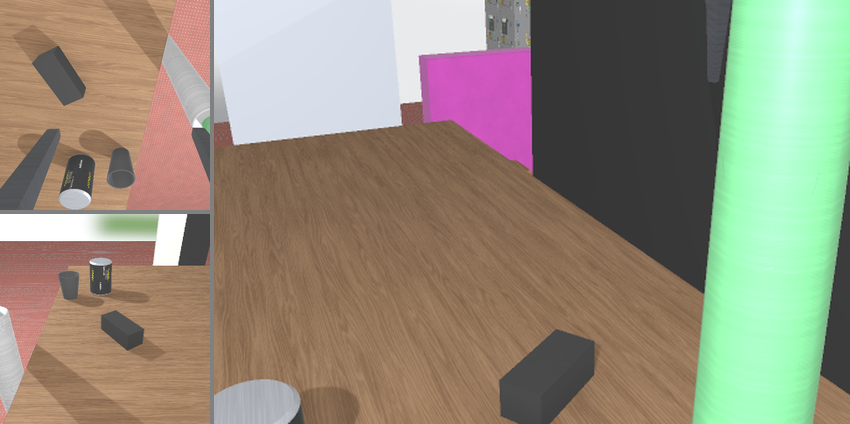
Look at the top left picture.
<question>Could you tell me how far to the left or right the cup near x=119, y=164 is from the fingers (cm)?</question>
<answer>From here, 1.7 centimetres left.</answer>
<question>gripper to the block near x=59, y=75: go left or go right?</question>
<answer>Hmm, left.</answer>
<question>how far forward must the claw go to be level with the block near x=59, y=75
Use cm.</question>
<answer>Approx. 27.6 centimetres.</answer>
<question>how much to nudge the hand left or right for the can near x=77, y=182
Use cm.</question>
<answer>11.1 centimetres left, approximately.</answer>
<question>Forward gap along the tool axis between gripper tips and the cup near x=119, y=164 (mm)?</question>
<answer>Around 275 millimetres forward.</answer>
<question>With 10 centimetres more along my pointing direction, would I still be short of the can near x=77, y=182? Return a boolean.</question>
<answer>True</answer>
